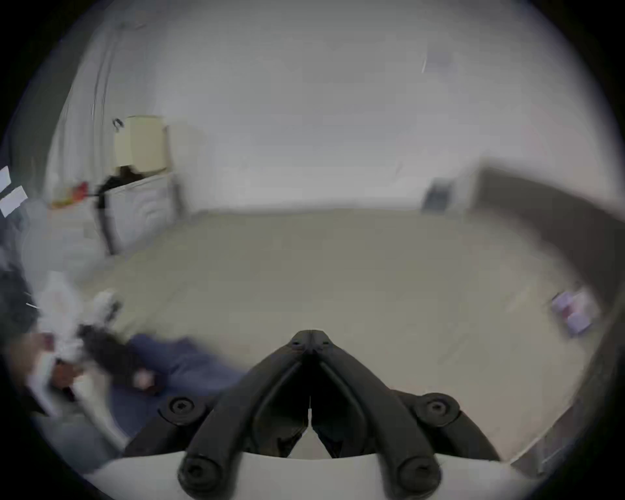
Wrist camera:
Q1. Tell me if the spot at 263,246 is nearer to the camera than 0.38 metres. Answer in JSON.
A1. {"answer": false}

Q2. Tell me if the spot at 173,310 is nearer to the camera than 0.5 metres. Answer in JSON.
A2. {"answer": true}

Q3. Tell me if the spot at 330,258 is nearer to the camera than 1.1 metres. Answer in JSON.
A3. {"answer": true}

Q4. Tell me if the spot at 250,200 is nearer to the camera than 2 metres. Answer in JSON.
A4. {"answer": true}

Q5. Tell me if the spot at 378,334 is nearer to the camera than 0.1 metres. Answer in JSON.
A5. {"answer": false}

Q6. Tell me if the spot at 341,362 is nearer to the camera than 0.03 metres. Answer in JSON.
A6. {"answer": false}

